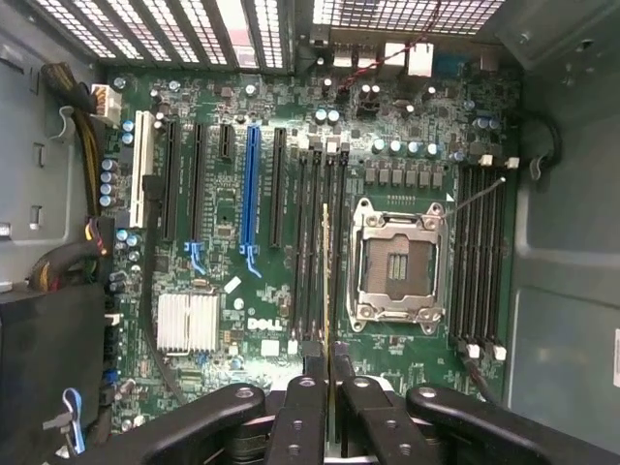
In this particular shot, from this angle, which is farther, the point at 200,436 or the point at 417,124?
the point at 417,124

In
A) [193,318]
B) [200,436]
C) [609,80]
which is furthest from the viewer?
[193,318]

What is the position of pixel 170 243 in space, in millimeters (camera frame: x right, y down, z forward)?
(-107, 5, 294)

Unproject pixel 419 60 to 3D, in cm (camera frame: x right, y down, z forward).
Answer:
(7.8, -12.5, 26.7)

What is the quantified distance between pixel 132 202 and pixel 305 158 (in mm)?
132

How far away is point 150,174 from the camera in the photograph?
27.2 centimetres

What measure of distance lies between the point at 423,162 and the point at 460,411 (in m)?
0.235

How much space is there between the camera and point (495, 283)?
296mm

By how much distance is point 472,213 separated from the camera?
0.962 ft

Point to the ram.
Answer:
(325, 277)

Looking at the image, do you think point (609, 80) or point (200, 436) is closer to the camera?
point (200, 436)

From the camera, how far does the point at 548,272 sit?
260 mm

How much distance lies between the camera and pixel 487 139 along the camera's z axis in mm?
298

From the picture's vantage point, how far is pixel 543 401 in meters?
0.256

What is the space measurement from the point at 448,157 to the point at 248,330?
0.206 meters

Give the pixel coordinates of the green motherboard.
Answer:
[223,321]

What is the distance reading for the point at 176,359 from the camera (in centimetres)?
29.4

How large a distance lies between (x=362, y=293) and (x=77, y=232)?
216 mm

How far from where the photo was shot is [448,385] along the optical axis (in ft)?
0.986

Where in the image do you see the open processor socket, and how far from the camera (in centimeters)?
[400, 259], 29.6 centimeters
